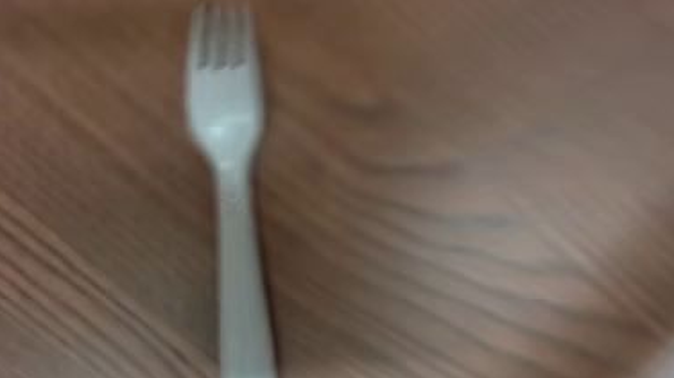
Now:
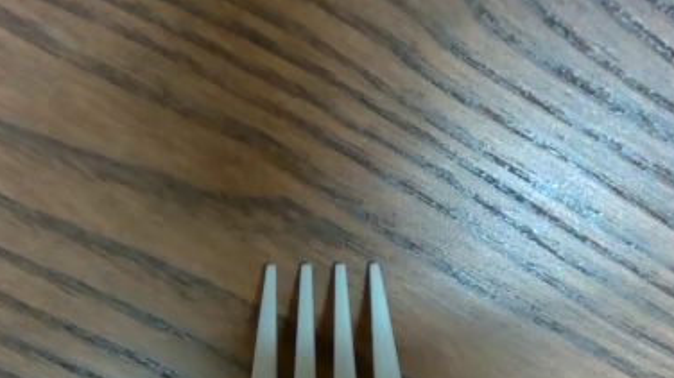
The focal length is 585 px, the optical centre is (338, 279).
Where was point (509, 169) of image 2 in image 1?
out of view
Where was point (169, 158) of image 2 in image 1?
out of view
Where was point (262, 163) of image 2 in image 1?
out of view
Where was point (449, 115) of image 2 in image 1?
out of view
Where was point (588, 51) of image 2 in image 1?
out of view
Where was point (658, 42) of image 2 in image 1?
out of view
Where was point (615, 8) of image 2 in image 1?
out of view
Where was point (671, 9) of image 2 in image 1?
out of view
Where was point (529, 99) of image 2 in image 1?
out of view
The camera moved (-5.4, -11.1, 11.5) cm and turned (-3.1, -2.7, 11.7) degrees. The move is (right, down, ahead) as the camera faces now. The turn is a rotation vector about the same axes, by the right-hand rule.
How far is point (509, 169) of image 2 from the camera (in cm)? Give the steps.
Match in image 1: out of view, so can't triangulate
Depth ≈ 8.6 cm
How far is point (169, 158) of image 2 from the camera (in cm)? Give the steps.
Match in image 1: out of view, so can't triangulate
Depth ≈ 8.6 cm
